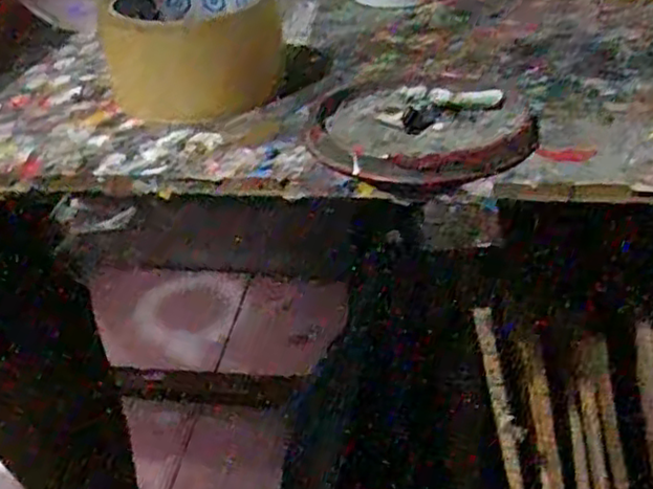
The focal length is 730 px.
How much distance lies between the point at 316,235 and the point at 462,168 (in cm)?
7.4

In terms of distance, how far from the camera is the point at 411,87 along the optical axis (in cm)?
36.7

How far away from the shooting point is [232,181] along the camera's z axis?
1.034 ft

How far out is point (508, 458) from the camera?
44.7cm

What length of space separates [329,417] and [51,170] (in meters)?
0.209

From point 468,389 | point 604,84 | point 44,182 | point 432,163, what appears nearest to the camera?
point 432,163

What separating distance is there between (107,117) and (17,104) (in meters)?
0.067

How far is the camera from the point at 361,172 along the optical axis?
302 mm

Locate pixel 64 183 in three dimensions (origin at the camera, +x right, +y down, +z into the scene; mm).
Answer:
(-121, -28, 329)

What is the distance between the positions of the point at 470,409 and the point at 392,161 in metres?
0.194

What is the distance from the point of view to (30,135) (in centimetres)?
35.7

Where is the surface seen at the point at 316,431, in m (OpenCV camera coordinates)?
(-0.006, 0.113, 0.434)

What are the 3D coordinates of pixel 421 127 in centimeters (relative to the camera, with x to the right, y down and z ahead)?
(4.2, -5.3, 32.9)

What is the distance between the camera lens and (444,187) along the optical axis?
0.980ft

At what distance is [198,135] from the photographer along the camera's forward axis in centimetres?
34.6

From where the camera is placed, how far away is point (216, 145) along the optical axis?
1.118 feet

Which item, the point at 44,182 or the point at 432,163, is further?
the point at 44,182

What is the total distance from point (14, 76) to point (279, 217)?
0.209 metres

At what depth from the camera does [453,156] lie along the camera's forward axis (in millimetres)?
300

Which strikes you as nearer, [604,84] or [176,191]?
[176,191]

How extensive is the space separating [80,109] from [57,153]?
56mm

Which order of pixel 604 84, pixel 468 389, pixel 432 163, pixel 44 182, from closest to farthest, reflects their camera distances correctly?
pixel 432 163 < pixel 44 182 < pixel 604 84 < pixel 468 389

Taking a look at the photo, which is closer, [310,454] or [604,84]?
[604,84]
